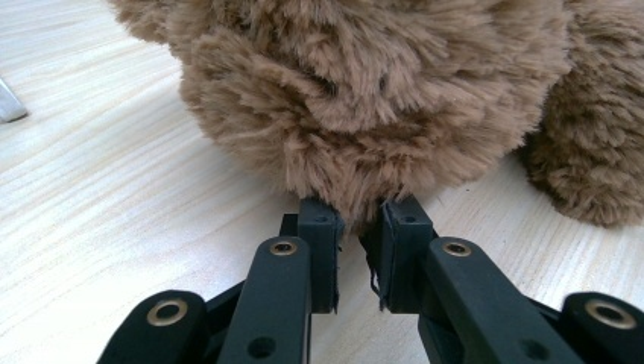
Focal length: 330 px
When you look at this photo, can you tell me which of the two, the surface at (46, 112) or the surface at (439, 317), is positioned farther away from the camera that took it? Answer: My answer is the surface at (46, 112).
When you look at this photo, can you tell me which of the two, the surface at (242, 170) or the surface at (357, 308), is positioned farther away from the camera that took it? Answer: My answer is the surface at (242, 170).
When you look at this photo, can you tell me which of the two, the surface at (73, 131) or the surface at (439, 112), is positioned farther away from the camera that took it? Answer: My answer is the surface at (73, 131).
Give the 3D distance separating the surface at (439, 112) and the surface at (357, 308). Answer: Looks like 79 millimetres.
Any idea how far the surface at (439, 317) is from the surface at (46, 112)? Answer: Around 219 millimetres, point to point.
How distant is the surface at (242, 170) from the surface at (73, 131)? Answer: About 95 millimetres.
